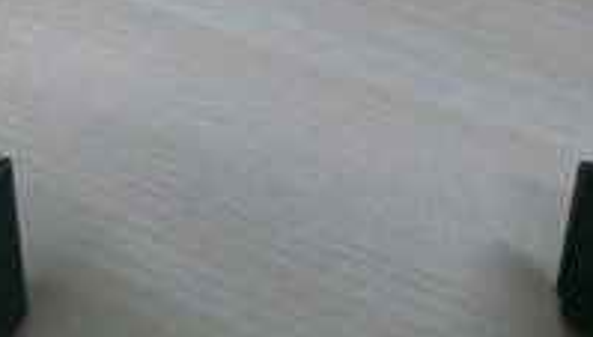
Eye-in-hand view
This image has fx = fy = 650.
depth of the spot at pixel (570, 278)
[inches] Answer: 3.9 inches
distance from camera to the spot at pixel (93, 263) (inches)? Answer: 4.0 inches
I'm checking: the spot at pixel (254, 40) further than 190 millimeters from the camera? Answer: no
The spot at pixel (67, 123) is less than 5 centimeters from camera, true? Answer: no
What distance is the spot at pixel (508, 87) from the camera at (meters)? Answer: 0.126 meters
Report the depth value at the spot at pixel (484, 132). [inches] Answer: 4.8 inches
